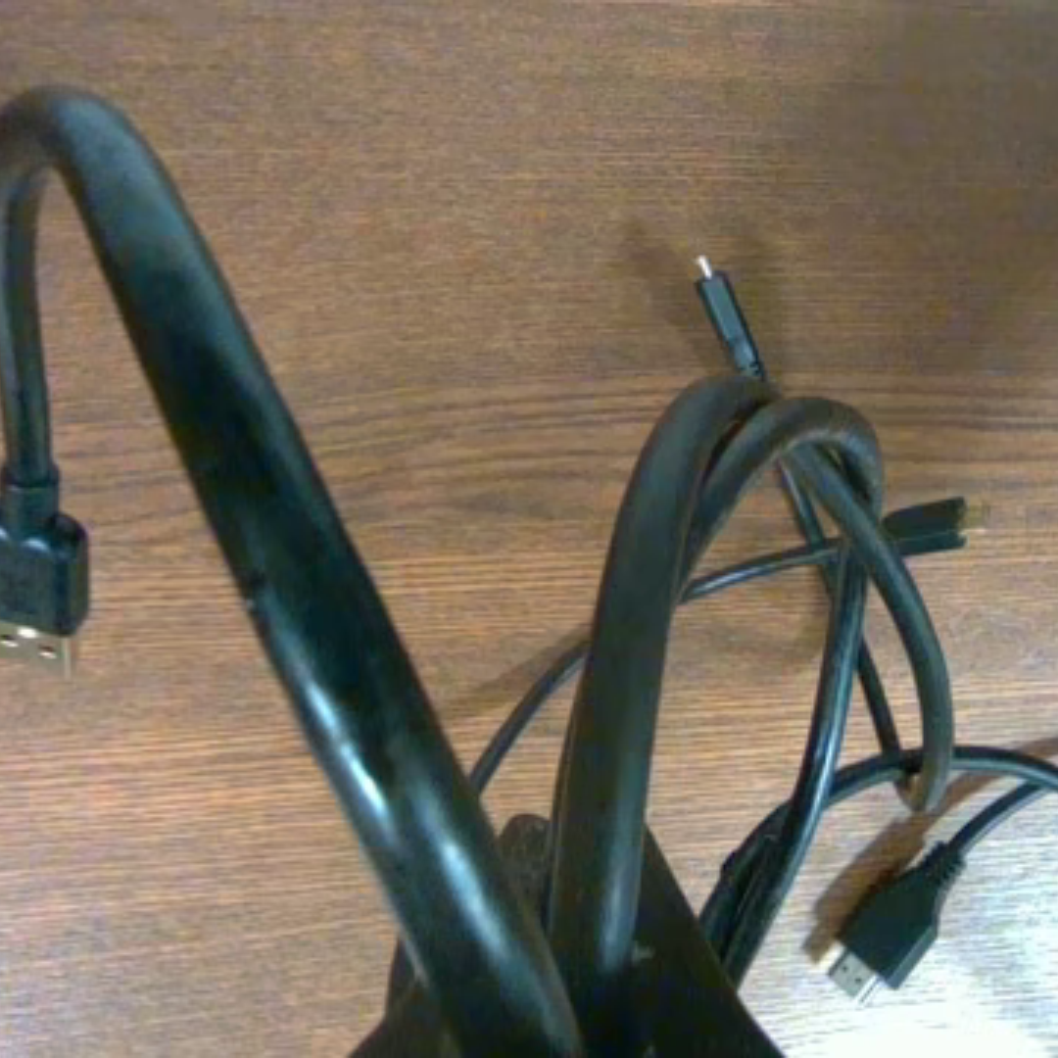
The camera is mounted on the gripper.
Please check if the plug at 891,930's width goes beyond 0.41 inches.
yep
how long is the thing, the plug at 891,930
Somewhere around 2.1 inches.
